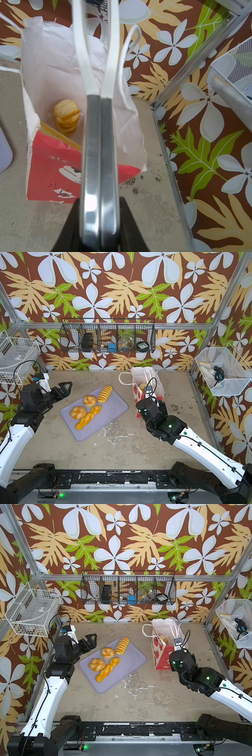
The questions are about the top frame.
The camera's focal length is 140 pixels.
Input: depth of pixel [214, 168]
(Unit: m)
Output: I'd estimate 0.479 meters.
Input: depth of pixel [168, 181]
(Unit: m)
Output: I'd estimate 0.498 meters.
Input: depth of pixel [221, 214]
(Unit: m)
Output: I'd estimate 0.440 meters.
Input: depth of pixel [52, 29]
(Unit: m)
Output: I'd estimate 0.189 meters.
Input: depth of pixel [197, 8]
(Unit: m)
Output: I'd estimate 0.475 meters.
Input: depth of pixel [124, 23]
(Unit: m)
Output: I'd estimate 0.461 meters.
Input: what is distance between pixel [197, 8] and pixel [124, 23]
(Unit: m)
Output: Roughly 0.218 meters.
